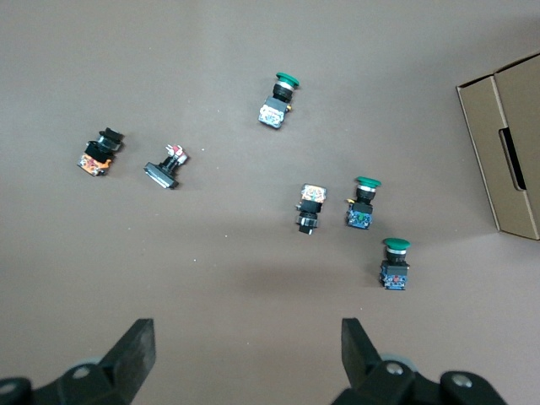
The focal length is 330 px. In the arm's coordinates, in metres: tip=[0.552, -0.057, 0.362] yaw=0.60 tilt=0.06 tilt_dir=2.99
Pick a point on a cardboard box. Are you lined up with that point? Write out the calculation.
Cardboard box: at (501, 100)
Spot straight below the gripper: (274, 224)
Error right in the picture ≈ 0.299 m
Error up in the picture ≈ 0.169 m
Picture right, in the arm's axes = (cos(yaw), sin(yaw)) = (cos(0.60), sin(0.60)) = (0.825, 0.565)
Picture up, in the arm's axes = (-sin(yaw), cos(yaw)) = (-0.565, 0.825)
Move = error right × picture right + error up × picture up = 0.299 × (0.825, 0.565) + 0.169 × (-0.565, 0.825) = (0.151, 0.308) m
New position = tip + move = (0.552, -0.057) + (0.151, 0.308) = (0.703, 0.251) m
Length of the move = √(0.151² + 0.308²) = 0.343 m
Lined up (within 0.02 m)? 0.343 ≥ 0.02, so no
